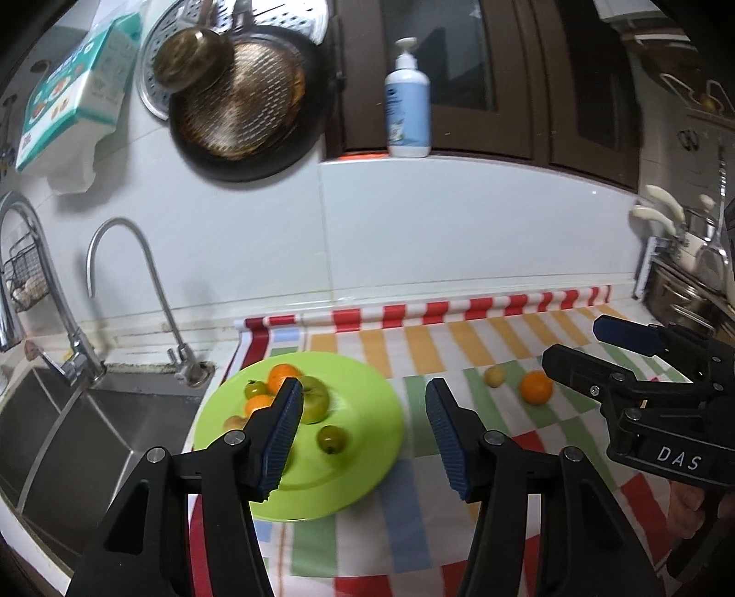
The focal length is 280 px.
Judging by eye, pixel column 192, row 395 is 34.2 cm from the camera.
Depth-wise, of pixel column 455, row 509 and pixel column 596, row 324, the nearer is pixel column 596, row 324.
The real-world distance between pixel column 192, row 395 and pixel column 596, row 324 is approximately 46.8 cm.
The Euclidean distance from pixel column 546, row 104 to pixel column 452, row 433 measures 58.5 cm.
In camera coordinates, pixel column 446, row 245 has a depth of 40.1 cm.
Comparing pixel column 235, row 108 with pixel column 546, row 104, the nearer to the camera is pixel column 235, row 108.
The distance separating pixel column 235, row 108 and pixel column 446, row 245 is roughly 34.5 cm.
